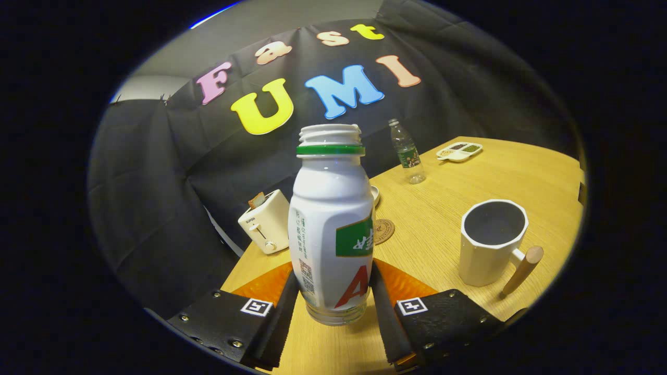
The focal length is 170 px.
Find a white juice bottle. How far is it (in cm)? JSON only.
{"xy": [331, 224], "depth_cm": 8.2}
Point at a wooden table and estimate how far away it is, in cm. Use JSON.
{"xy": [468, 176], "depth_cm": 37.0}
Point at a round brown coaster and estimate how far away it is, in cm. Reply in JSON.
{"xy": [383, 232], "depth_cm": 34.3}
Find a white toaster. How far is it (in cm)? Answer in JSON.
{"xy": [264, 226], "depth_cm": 42.9}
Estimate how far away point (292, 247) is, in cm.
10.0
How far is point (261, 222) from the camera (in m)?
0.425
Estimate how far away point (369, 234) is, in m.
0.092
